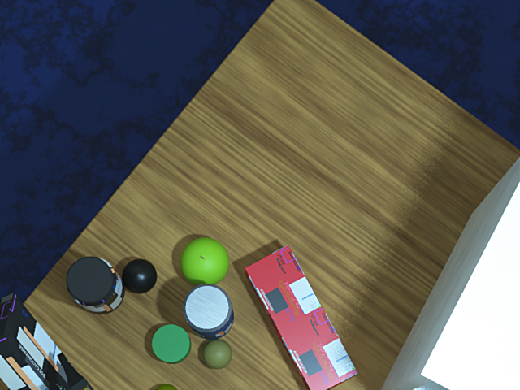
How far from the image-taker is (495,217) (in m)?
1.344

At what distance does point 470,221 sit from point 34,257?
1067mm

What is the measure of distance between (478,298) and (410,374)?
158mm

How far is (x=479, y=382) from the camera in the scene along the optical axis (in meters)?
1.226

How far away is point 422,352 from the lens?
4.433ft

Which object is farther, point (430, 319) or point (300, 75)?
point (300, 75)

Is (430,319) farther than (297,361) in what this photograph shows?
No

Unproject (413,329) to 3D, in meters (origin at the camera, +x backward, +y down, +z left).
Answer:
(-1.732, 0.191, -0.217)

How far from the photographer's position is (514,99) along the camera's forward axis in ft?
8.329

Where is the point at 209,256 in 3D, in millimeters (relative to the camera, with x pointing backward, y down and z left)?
(-1723, 86, 72)

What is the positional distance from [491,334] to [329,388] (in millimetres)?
490

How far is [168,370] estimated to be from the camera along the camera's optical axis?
1754 mm

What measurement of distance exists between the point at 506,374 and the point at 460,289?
11.2cm

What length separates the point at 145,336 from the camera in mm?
1765

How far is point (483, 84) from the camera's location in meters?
2.546

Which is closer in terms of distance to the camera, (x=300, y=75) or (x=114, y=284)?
(x=114, y=284)

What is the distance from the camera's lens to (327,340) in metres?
1.689
